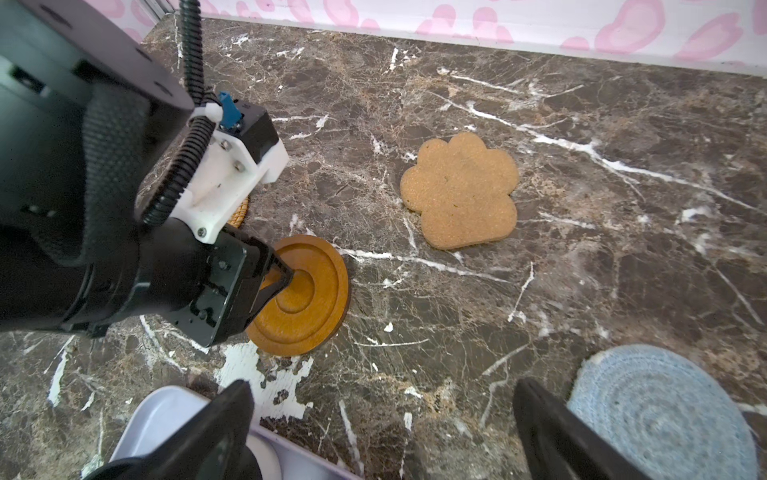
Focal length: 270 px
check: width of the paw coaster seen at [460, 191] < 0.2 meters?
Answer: Yes.
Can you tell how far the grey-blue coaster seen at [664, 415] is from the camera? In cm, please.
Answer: It's 18.7 centimeters away.
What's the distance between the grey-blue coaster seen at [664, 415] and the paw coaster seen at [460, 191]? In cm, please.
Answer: Best guess: 21.5 centimeters.
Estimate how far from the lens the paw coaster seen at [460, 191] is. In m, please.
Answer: I'd say 0.272 meters.
